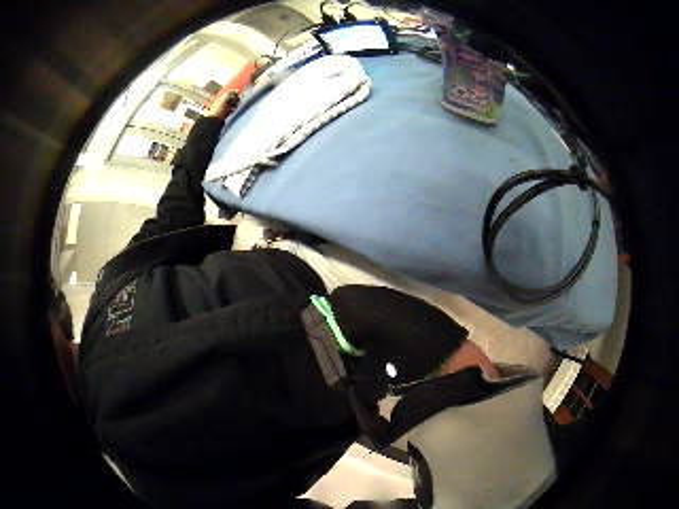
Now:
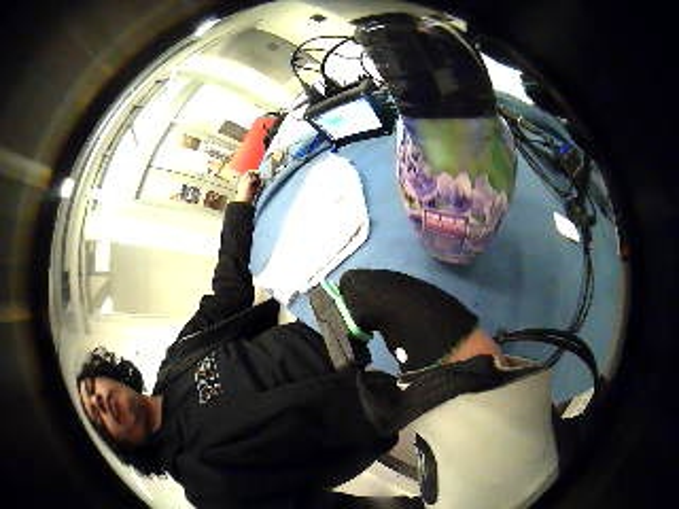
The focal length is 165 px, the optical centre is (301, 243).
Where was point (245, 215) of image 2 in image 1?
[211, 131]
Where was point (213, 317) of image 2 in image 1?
[150, 249]
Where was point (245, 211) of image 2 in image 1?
[212, 127]
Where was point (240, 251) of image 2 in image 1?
[196, 167]
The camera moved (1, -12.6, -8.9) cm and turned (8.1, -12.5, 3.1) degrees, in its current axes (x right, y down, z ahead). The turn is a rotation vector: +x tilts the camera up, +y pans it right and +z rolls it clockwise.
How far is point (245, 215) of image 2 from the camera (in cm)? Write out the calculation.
Match in image 1: (211, 131)
Lens distortion: too large to triangulate
Depth ≈ 50.6 cm
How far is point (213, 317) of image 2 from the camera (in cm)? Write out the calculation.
Match in image 1: (150, 249)
Lens distortion: too large to triangulate
Depth ≈ 36.1 cm
